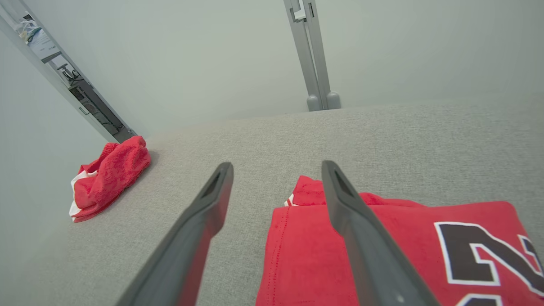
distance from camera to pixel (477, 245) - 15.3 cm
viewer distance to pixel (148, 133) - 116.6 cm
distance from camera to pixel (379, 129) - 33.2 cm
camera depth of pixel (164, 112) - 102.3 cm
